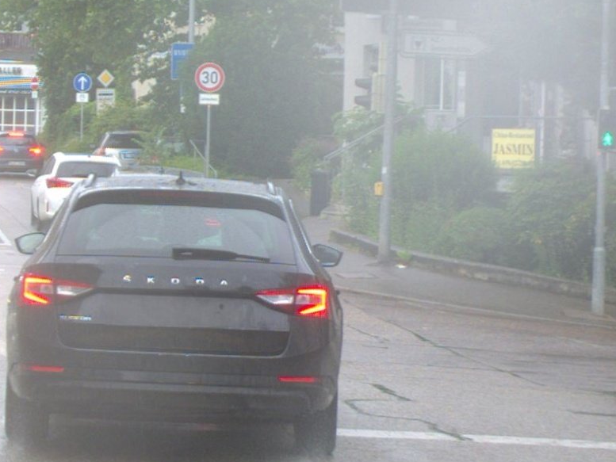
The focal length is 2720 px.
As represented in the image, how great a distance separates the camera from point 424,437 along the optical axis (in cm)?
1635

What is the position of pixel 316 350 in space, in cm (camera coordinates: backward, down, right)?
(-1335, 58, 4)

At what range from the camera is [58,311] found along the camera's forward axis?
13.4 metres

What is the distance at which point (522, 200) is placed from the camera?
50156 millimetres

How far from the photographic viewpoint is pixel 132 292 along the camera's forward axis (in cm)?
1320

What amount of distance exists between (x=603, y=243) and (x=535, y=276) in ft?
10.3

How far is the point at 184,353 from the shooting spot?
13188 mm

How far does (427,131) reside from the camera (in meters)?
46.6

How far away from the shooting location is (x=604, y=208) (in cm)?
4039

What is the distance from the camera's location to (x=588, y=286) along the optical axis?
39.0m

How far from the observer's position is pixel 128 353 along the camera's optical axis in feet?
43.5

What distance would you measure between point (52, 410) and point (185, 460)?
694 millimetres

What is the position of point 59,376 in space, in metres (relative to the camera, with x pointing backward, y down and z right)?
(-13.25, 0.70, -1.21)

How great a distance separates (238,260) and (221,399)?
68 cm

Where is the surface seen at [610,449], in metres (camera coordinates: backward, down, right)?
(-16.30, 1.30, 1.80)

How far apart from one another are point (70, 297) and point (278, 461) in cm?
131
